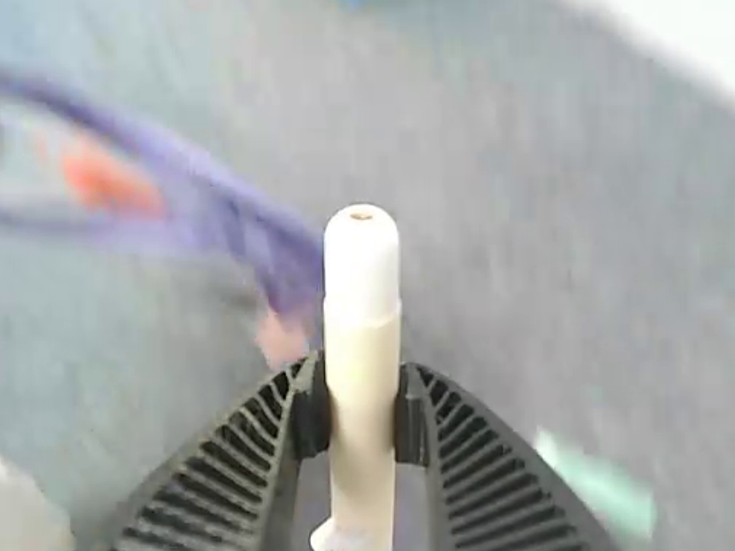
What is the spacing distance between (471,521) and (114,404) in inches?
11.80

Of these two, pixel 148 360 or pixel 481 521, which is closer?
pixel 481 521

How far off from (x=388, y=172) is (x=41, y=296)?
0.218m

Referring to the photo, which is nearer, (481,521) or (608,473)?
(481,521)

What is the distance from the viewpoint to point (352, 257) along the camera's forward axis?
11.1cm

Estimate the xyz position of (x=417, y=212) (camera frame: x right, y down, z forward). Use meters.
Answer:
(0.032, -0.040, 0.417)

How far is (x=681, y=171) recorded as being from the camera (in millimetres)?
435

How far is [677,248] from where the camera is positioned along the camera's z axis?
1.316ft

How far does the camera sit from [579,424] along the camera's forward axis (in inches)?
13.38

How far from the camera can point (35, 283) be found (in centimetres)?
39.0

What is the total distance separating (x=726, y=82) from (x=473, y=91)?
7.26 inches

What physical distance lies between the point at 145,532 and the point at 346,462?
0.054 metres

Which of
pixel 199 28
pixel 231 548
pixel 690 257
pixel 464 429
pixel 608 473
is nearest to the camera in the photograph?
pixel 231 548

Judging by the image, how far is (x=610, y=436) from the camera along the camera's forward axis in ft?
1.102

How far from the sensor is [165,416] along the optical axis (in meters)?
0.346

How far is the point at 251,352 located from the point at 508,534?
0.290 m

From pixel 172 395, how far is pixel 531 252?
22.1 cm

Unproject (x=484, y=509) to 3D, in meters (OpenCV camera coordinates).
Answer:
(0.016, 0.032, 0.090)

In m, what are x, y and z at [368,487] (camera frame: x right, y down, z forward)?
(0.000, 0.043, 0.136)

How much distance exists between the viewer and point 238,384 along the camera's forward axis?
35.5cm

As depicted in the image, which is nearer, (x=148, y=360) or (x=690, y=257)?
(x=148, y=360)

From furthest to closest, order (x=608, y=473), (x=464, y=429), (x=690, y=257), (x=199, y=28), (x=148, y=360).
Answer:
(x=199, y=28) > (x=690, y=257) > (x=148, y=360) > (x=608, y=473) > (x=464, y=429)

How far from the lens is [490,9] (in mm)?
527
